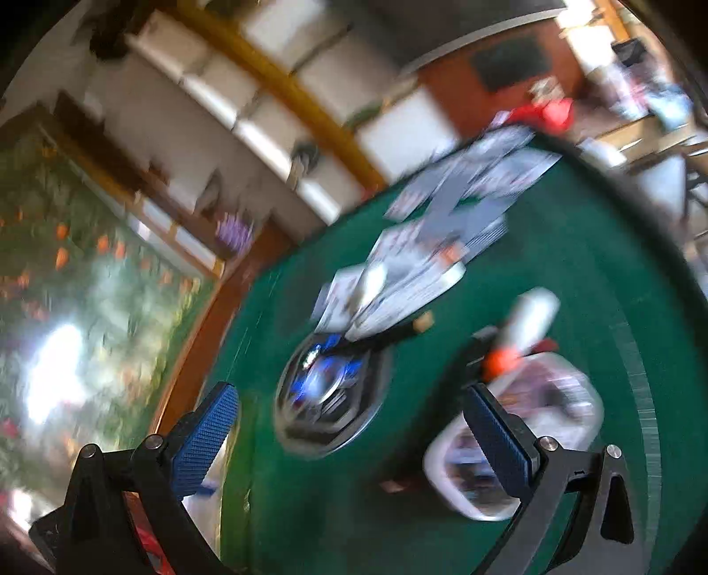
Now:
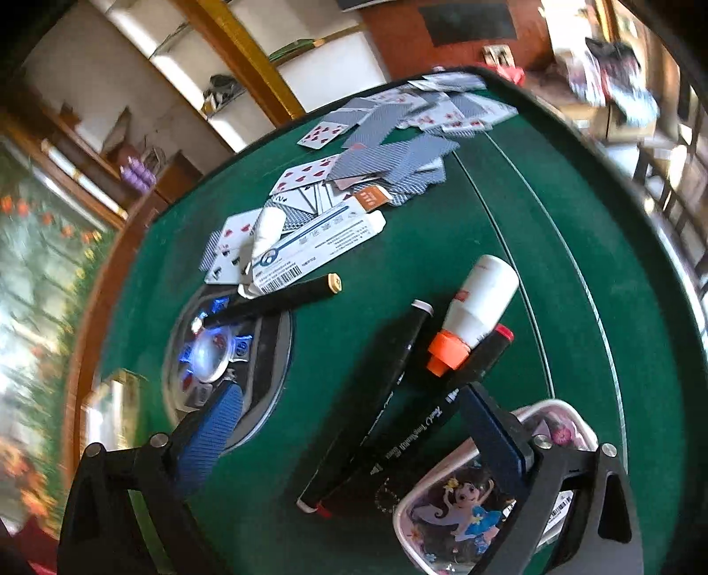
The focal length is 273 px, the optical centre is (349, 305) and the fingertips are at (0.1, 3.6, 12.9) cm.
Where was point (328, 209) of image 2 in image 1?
[419, 264]
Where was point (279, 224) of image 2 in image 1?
[382, 278]
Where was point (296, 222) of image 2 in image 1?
[394, 276]
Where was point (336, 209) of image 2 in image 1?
[426, 264]
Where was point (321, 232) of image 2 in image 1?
[415, 283]
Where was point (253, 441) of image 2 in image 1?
[354, 441]
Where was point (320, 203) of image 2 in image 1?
[413, 259]
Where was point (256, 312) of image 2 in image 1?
[364, 347]
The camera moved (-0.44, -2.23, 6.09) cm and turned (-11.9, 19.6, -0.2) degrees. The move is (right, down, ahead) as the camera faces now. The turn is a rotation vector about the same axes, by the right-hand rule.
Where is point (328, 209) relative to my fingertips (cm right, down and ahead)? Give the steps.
Match in image 1: (419, 264)
Lens distortion: small
With the camera's turn undone = (419, 264) rotated by (11.9, -19.6, 0.2) degrees = (325, 205)
Parallax in y = 205 − 209 = -4 px, too small to triangulate
Depth ≈ 23.0 cm
Right of the camera ≈ -1.9 cm
Down from the camera ≈ -8.5 cm
From the fingertips = (right, down, depth) − fingertips = (-1.9, -8.5, 23.0) − (0.1, 3.6, 12.9) = (-2.0, -12.1, 10.1) cm
Is that point where the fingertips would close? no
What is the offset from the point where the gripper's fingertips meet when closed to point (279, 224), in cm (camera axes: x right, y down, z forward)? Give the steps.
Match in image 1: (382, 278)
Lens distortion: small
With the camera's turn undone = (382, 278) rotated by (11.9, -19.6, 0.2) degrees = (287, 217)
Parallax in x = 287 − 279 = 8 px, too small to triangulate
Depth ≈ 25.1 cm
Right of the camera ≈ -6.8 cm
Down from the camera ≈ -7.9 cm
From the fingertips = (right, down, depth) − fingertips = (-6.8, -7.9, 25.1) − (0.1, 3.6, 12.9) = (-6.9, -11.5, 12.2) cm
Is that point where the fingertips would close? no
